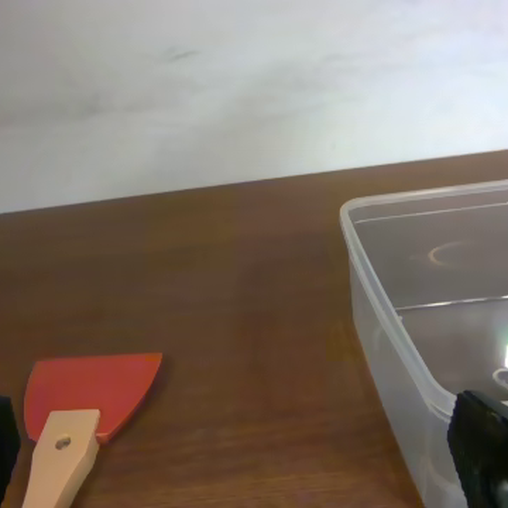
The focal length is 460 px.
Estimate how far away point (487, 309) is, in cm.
35.6
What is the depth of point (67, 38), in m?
0.526
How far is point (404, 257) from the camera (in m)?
0.342
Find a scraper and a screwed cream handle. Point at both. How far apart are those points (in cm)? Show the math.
Scraper: pixel (86, 390), depth: about 31.2 cm
Screwed cream handle: pixel (68, 446), depth: about 27.3 cm
Offset in the image plane: about 2.2 cm
Depth offset = 31.2 - 27.3 = 3.9 cm
Distance = sqrt(offset in the image plane^2 + depth offset^2) = sqrt(2.2^2 + 3.9^2) = 4.5 cm
